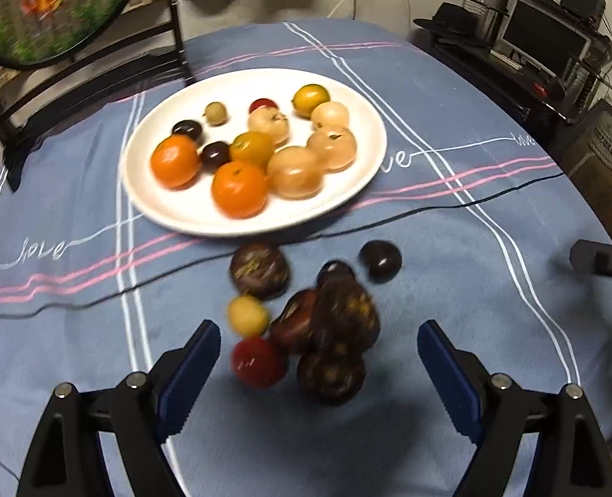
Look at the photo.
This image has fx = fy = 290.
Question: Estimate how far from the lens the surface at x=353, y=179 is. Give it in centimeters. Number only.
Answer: 23.3

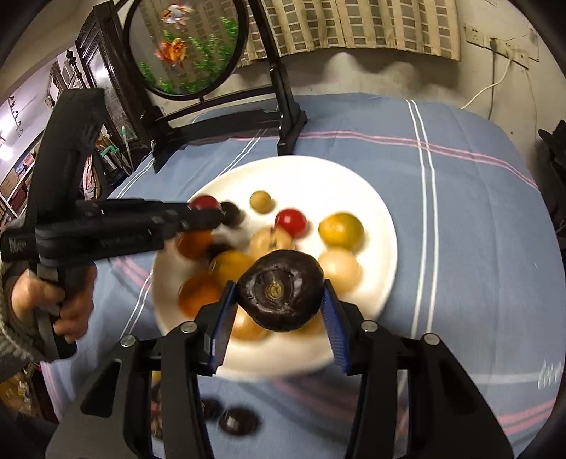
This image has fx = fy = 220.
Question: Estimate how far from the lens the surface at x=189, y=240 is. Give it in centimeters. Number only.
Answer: 21.4

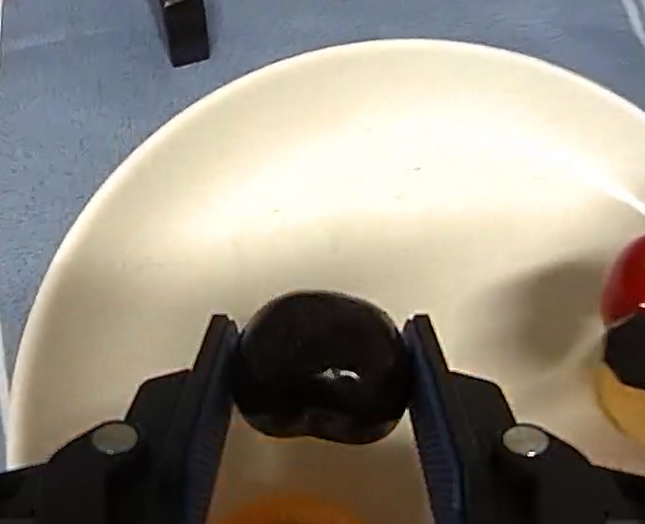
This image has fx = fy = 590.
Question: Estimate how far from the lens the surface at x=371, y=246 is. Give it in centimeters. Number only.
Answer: 18.6

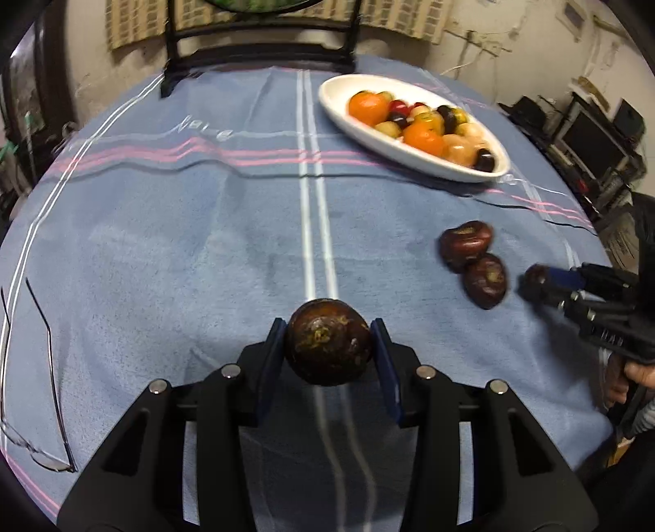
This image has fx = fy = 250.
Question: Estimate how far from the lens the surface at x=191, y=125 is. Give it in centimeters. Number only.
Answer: 21.9

